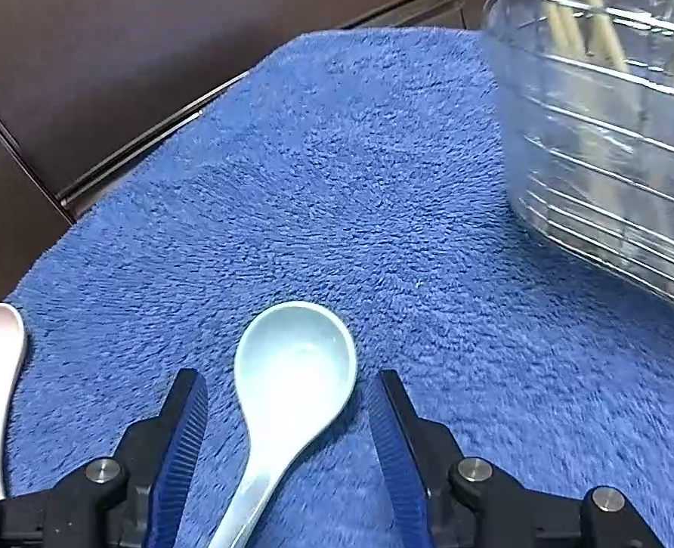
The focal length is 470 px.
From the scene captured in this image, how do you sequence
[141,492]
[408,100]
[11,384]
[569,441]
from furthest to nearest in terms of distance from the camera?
[408,100]
[11,384]
[569,441]
[141,492]

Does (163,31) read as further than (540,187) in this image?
Yes

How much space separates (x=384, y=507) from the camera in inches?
5.79

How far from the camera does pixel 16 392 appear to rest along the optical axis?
0.736 ft

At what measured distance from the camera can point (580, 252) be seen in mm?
175

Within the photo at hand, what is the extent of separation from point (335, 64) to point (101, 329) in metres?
0.268

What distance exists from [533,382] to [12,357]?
28.0 cm

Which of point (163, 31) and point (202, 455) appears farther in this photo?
point (163, 31)

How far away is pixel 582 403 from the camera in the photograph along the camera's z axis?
0.487ft

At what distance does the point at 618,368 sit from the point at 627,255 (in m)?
0.043

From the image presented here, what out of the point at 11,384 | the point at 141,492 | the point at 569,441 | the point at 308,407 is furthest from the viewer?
the point at 11,384

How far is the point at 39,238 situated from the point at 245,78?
0.990 feet

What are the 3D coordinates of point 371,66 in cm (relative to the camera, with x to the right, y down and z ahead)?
(2.9, -16.0, 33.4)

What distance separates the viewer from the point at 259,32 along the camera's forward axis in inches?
17.57

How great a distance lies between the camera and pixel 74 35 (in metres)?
0.349

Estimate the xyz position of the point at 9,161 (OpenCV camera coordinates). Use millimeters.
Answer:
(-337, -117, 383)

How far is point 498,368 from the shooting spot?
0.168m

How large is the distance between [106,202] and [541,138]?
0.990 feet

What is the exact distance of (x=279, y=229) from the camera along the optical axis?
0.814 feet

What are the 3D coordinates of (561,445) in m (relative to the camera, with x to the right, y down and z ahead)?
(0.080, 0.060, 0.142)

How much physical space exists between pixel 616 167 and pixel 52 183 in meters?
0.500

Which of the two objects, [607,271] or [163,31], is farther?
[163,31]

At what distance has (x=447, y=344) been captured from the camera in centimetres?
18.0
